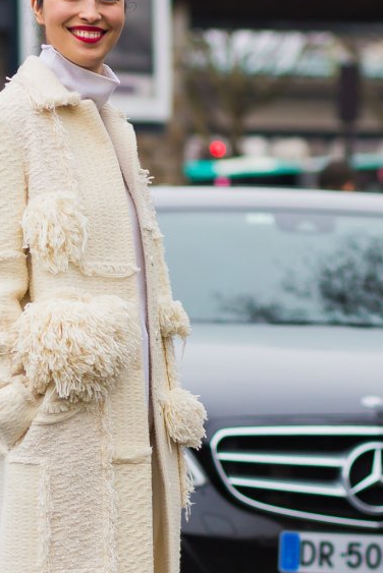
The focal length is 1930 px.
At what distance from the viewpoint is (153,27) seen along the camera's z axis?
112 feet

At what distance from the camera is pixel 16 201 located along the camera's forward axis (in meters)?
3.45

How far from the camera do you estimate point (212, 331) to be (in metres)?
6.64

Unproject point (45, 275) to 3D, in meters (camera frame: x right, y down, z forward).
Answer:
(-0.26, -0.02, 3.44)

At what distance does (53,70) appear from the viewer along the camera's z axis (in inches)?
141

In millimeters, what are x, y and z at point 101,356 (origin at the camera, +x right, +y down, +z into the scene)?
(-156, 122, 3342)

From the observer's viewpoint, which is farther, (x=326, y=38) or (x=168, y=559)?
(x=326, y=38)

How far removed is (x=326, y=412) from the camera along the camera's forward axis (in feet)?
19.0

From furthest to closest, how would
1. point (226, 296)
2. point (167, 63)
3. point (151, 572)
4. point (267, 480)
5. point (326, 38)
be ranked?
point (326, 38), point (167, 63), point (226, 296), point (267, 480), point (151, 572)

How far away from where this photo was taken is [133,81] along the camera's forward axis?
34.2 m

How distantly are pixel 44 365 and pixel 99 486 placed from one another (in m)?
0.26

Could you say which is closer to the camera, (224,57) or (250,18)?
(250,18)

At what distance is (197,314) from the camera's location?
22.6 feet

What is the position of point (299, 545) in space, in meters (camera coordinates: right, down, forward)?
(0.32, 0.76, 5.67)

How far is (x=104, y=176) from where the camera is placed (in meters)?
3.56

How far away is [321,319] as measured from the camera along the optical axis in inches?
271

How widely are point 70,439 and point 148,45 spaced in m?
31.1

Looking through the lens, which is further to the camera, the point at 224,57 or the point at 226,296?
the point at 224,57

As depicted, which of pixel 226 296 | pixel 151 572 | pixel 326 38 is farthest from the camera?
pixel 326 38

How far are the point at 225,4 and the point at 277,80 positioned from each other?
89.4 feet

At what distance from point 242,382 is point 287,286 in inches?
46.0

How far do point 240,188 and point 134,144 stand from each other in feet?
14.2

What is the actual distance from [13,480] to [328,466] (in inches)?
95.7
